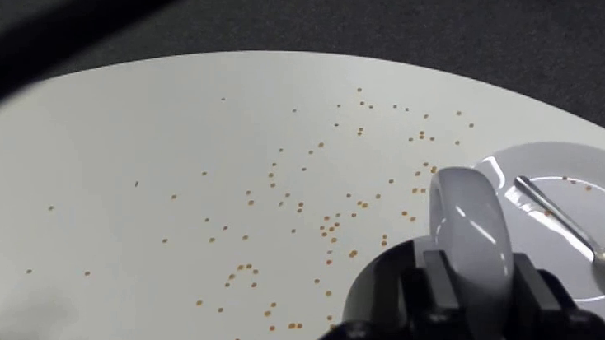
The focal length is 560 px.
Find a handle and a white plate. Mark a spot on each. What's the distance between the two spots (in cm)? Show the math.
Handle: at (524, 183), depth ≈ 49.9 cm
White plate: at (601, 188), depth ≈ 48.9 cm
Difference across the image ≈ 6.4 cm
Depth difference = 49.9 - 48.9 = 1.0 cm
Distance = √(difference across the image² + depth difference²) = √(6.4² + 1.0²) = 6.5 cm
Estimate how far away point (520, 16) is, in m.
1.996
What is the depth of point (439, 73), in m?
0.622
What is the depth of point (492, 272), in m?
0.151
